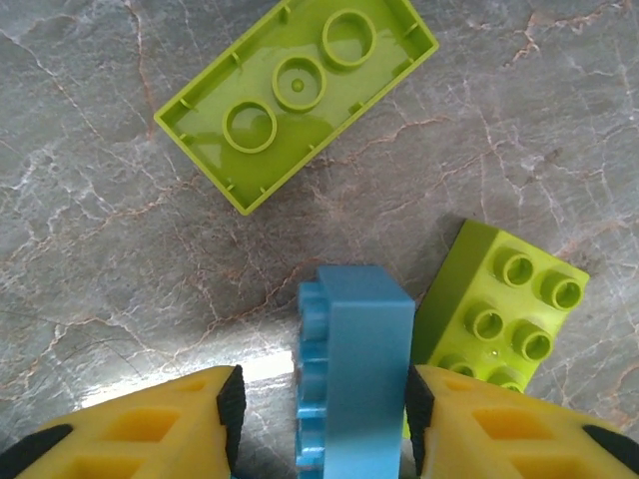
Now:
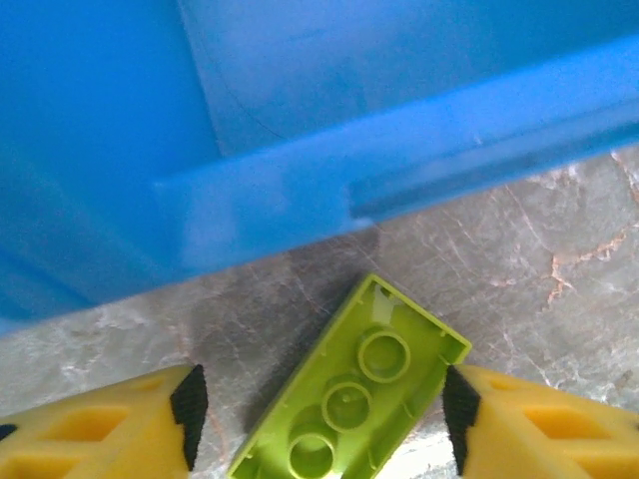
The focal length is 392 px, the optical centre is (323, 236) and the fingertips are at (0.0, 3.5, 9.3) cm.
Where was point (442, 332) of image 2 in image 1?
[414, 24]
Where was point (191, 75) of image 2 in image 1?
out of view
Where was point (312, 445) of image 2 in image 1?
[251, 123]
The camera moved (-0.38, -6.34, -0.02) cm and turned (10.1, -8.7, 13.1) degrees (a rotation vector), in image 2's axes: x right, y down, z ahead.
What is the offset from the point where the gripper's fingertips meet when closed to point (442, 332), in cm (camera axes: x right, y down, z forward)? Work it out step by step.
Same point in image 1: (414, 24)
Lens distortion: small
Corrected for the turn = (414, 24) rotated by (-10.1, 8.7, -13.1) degrees = (427, 79)
Parallax in y = 79 − 332 = -253 px
Pixels from centre = 79 − 236 = -157 px
Depth = (focal length × move down − pixels from centre × move ahead) ÷ parallax = (392 × (-6.34) − (-157) × (-0.02)) ÷ (-253) = (-2485.28 − 3.14) ÷ (-253) = -2488.42 ÷ (-253) = 9.8 cm
Right of the camera = (x − centre x) × depth ÷ focal length = (442 − 323) × 9.8 ÷ 392 = 3.0 cm
Down from the camera = (y − centre y) × depth ÷ focal length = (332 − 236) × 9.8 ÷ 392 = 2.4 cm
From the fingertips = (right, down, depth) − fingertips = (3.0, 2.4, 9.8) − (0.0, 3.5, 9.3) = (3.0, -1.1, 0.5) cm
Between the fingers? maybe
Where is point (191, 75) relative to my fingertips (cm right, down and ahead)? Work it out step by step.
Same point in image 1: out of view, so can't triangulate
Depth by eye ≈ 9.8 cm
Right of the camera = (x − centre x) × depth ÷ focal length = (191 − 323) × 9.8 ÷ 392 = -3.3 cm
Down from the camera = (y − centre y) × depth ÷ focal length = (75 − 236) × 9.8 ÷ 392 = -4.0 cm
From the fingertips = (right, down, depth) − fingertips = (-3.3, -4.0, 9.8) − (0.0, 3.5, 9.3) = (-3.3, -7.5, 0.5) cm
Between the fingers? no
